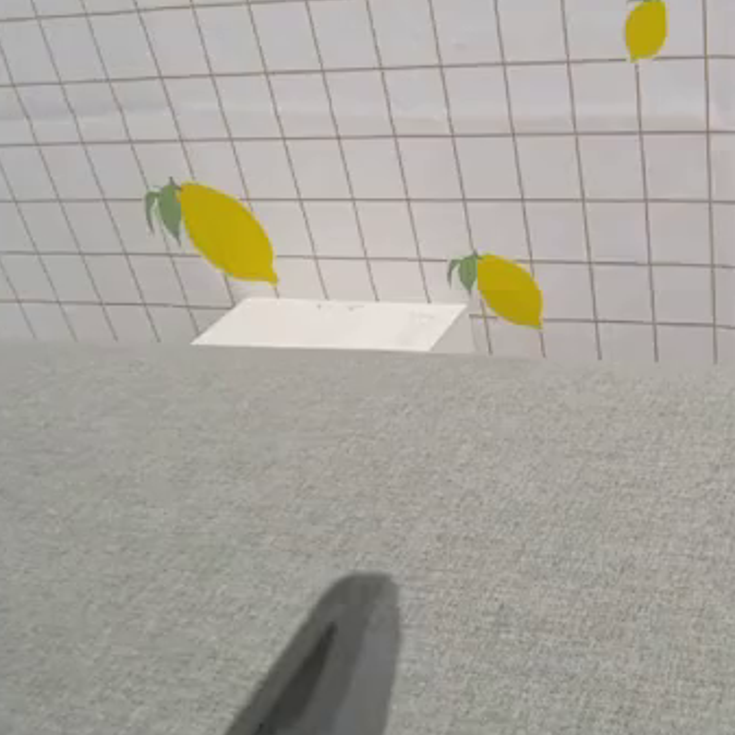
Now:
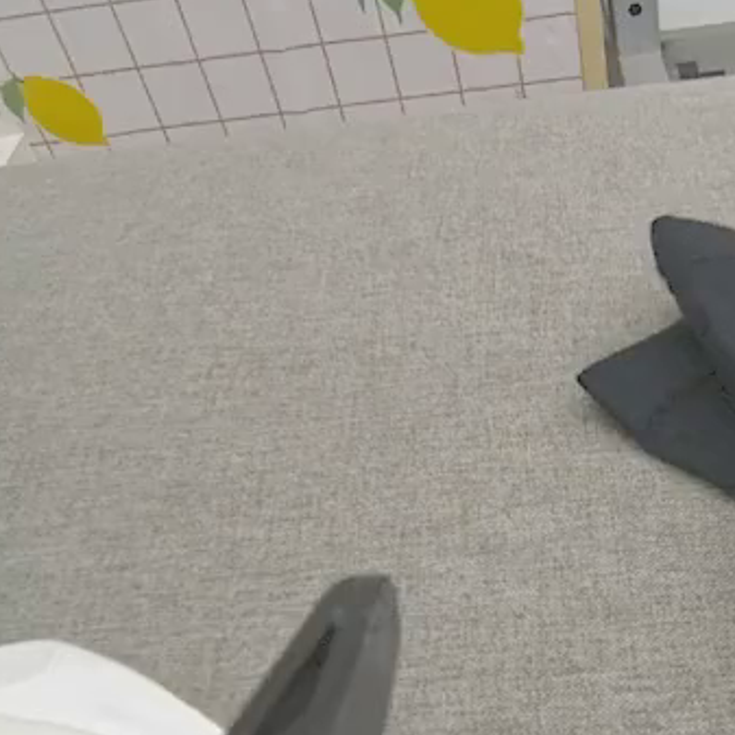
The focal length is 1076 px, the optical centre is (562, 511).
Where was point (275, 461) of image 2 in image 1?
out of view
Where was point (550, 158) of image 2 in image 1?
out of view
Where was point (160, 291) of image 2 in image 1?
out of view
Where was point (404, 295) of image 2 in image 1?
out of view
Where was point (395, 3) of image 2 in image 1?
out of view
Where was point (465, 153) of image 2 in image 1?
out of view
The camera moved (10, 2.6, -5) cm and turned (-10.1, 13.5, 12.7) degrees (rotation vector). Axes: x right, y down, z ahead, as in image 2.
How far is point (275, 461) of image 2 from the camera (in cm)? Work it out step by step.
In image 1: out of view, so can't triangulate
Depth by eye ≈ 23.4 cm
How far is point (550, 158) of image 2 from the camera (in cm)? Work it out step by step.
In image 1: out of view, so can't triangulate
Depth by eye ≈ 32.3 cm
